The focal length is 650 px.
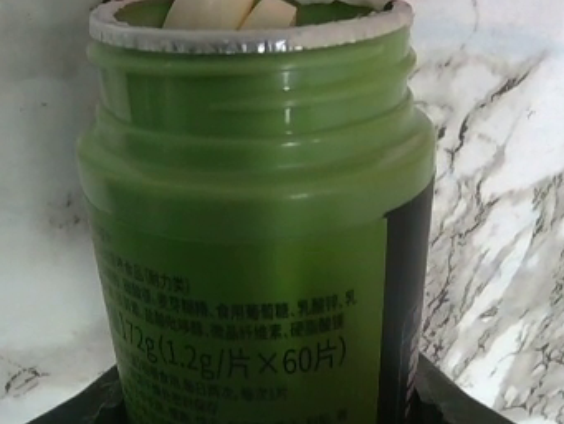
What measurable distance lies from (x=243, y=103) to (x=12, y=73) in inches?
3.03

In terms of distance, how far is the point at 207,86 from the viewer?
7.0 cm

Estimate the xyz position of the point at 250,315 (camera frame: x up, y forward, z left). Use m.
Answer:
(-0.012, 0.078, 0.004)

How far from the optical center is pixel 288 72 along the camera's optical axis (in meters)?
0.07

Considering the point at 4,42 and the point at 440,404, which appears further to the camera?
the point at 4,42

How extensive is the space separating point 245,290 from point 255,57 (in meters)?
0.03

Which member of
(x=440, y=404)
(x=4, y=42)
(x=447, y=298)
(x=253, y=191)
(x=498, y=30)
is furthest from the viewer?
(x=447, y=298)

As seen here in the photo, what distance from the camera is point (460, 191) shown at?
7.12 inches

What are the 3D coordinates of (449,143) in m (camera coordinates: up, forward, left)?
(0.018, 0.168, -0.043)

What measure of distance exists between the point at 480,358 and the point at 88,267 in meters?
0.15

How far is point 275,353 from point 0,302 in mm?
109

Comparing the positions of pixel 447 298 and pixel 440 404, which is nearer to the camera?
pixel 440 404

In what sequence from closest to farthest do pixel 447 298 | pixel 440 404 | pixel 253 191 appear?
1. pixel 253 191
2. pixel 440 404
3. pixel 447 298

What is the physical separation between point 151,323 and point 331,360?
0.02m

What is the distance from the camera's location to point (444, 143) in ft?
0.55

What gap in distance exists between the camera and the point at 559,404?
0.931 ft

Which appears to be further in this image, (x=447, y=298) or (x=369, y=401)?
(x=447, y=298)

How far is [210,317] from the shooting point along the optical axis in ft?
0.26

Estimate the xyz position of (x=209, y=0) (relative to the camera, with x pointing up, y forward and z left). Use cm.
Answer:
(3.0, 9.5, 1.0)

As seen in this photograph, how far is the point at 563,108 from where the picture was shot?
0.17 m

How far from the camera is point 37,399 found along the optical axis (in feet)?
0.62

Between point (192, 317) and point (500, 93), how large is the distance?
0.11 metres

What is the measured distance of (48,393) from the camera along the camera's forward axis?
0.19 m
